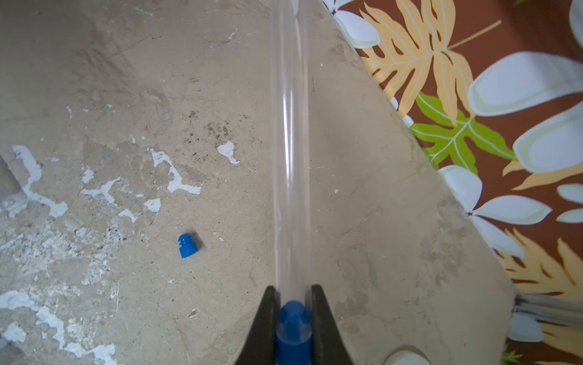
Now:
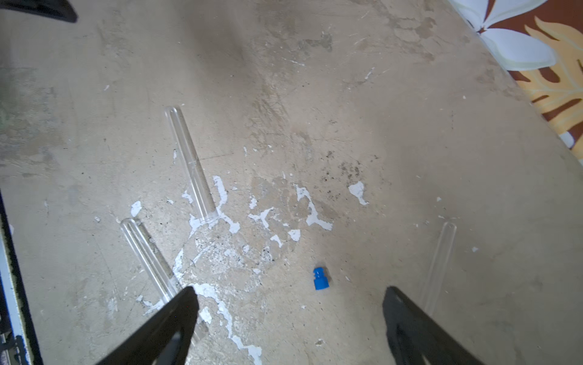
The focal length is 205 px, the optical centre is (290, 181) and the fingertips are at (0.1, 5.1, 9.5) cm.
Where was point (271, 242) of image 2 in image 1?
[119, 218]
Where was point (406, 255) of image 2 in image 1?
[280, 206]
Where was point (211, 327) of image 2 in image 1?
[27, 345]
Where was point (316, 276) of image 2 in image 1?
[182, 243]
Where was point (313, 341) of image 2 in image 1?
[185, 314]
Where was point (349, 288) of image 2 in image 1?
[224, 248]
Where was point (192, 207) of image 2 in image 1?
out of view
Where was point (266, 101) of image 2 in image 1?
[99, 51]
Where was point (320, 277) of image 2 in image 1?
[186, 243]
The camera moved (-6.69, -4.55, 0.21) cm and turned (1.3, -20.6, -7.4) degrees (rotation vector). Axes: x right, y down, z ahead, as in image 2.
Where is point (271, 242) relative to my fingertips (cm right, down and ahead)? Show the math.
Same point in image 1: (119, 218)
Lens distortion: small
With the camera's turn undone = (119, 218) rotated by (-1.3, 20.6, 7.4) degrees = (215, 201)
Shift in x = 215 − 271 = -56 px
Pixels from centre = 215 − 290 = -75 px
Depth = (focal length × move right − pixels from centre × move ahead) ÷ shift = (205 × (-6.69) − (-75) × 0.21) ÷ (-56) = (-1371.45 − (-15.75)) ÷ (-56) = -1355.7 ÷ (-56) = 24.2 cm
Right of the camera ≈ -2.2 cm
Down from the camera ≈ 6.7 cm
Offset = (right, down, depth) − fingertips = (-2.2, 6.7, 24.2) − (0.1, 5.1, 9.5) = (-2.3, 1.6, 14.7) cm
Between the fingers? no
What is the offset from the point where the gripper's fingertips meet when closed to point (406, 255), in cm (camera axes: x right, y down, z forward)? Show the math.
Same point in image 1: (280, 206)
Lens distortion: small
With the camera's turn undone = (280, 206) rotated by (-1.3, 20.6, 7.4) degrees = (352, 215)
Shift in x = 352 − 406 = -54 px
Pixels from centre = 352 − 290 = 62 px
Depth = (focal length × move right − pixels from centre × move ahead) ÷ shift = (205 × (-6.69) − 62 × 0.21) ÷ (-54) = (-1371.45 − 13.02) ÷ (-54) = -1384.47 ÷ (-54) = 25.6 cm
Right of the camera ≈ 14.6 cm
Down from the camera ≈ 8.7 cm
Offset = (right, down, depth) − fingertips = (14.6, 8.7, 25.6) − (0.1, 5.1, 9.5) = (14.5, 3.6, 16.1) cm
Between the fingers? no
